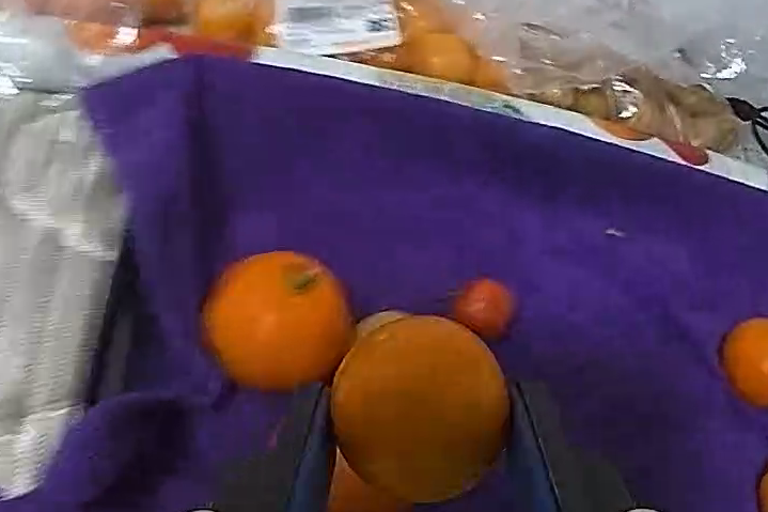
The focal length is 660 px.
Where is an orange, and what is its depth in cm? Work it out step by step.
Position in the image: (421, 407)
Endpoints: (379, 327), (462, 491)
Apparent size = √((462 − 379)² + (491 − 327)²) = 184 px
Physical size ≈ 3.3 cm
Depth = focal length × physical size / apparent size = 660 × 3.3 / 184 = 11.8 cm
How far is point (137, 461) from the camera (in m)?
0.143
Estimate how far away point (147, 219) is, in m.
0.186
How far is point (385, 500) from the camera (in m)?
0.159
